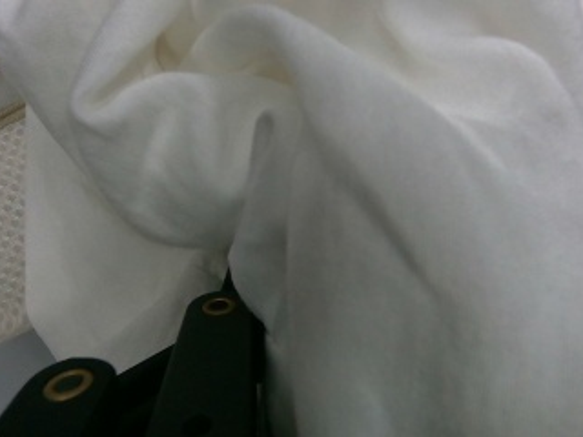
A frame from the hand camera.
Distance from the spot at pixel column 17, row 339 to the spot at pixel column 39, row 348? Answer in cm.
0.8 cm
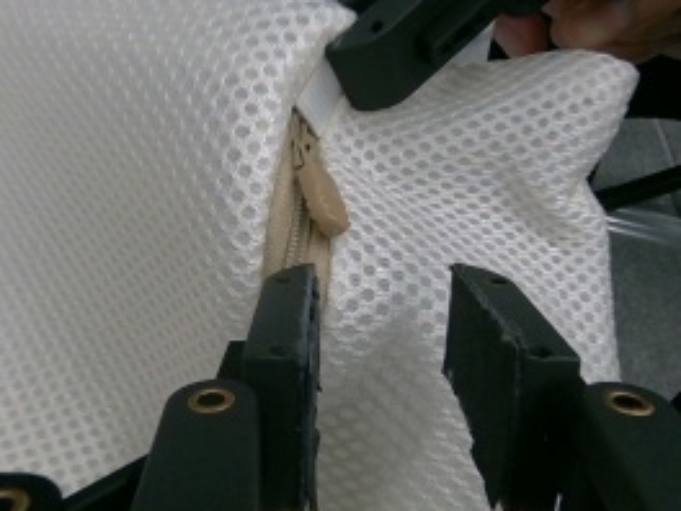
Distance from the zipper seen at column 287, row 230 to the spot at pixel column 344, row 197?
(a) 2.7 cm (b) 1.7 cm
(b) 1.7 cm
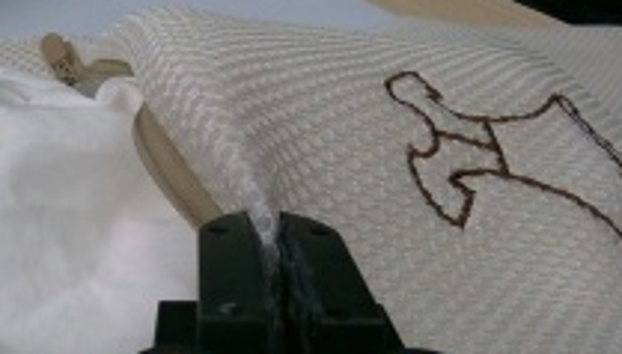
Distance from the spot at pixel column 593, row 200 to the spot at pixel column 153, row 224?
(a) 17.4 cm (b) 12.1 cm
(a) 17.4 cm
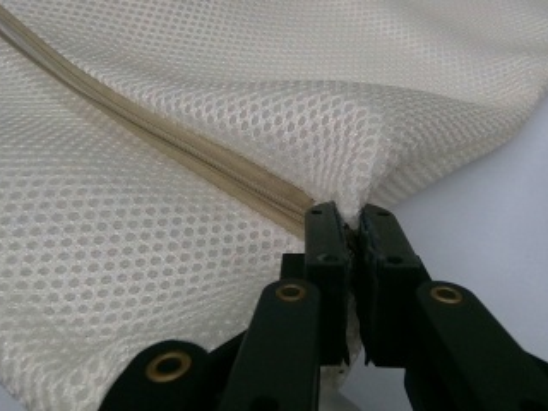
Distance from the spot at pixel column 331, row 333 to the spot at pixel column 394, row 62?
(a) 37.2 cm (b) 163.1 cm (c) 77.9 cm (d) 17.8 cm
(d) 17.8 cm
